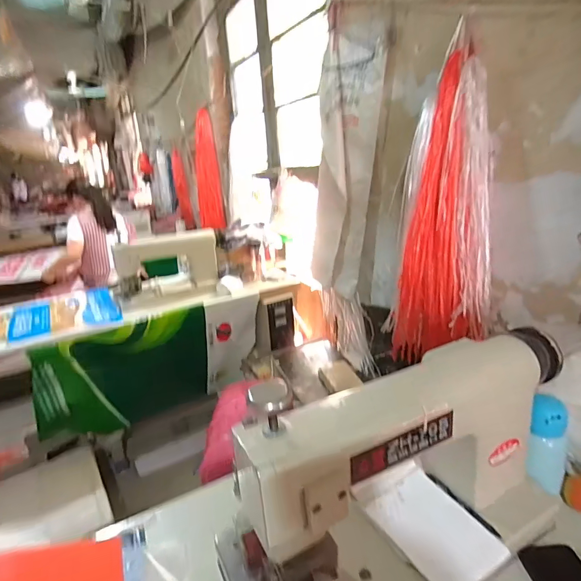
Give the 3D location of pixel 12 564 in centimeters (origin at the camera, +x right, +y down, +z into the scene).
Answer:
(-40.0, 39.5, 56.1)

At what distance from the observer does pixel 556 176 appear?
0.909 m

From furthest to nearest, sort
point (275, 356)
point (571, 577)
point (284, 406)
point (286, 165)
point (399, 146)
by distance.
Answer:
point (286, 165), point (275, 356), point (399, 146), point (571, 577), point (284, 406)

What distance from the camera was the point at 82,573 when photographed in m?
0.566

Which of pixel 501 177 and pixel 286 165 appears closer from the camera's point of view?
pixel 501 177

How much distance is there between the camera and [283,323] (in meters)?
1.822

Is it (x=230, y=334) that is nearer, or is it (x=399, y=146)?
(x=399, y=146)

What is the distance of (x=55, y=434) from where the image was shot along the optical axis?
1586 millimetres

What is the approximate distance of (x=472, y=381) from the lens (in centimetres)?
60.2

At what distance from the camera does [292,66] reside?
1873mm

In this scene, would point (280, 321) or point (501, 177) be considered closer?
point (501, 177)

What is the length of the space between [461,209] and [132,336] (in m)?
1.247

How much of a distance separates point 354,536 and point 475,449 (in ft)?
0.714

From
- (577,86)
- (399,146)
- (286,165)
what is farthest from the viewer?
(286,165)

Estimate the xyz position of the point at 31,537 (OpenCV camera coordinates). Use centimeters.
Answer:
(-72.7, 69.4, 109.4)

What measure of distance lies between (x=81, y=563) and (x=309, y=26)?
1.987 metres

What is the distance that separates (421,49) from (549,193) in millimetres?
595

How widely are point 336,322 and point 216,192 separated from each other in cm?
140.1

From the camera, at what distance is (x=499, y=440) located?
0.597 meters

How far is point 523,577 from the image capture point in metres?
0.541

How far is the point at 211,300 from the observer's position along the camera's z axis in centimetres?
169.3

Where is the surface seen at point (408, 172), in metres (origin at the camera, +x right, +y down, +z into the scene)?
(0.342, -0.344, 1.135)

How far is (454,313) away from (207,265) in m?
1.116
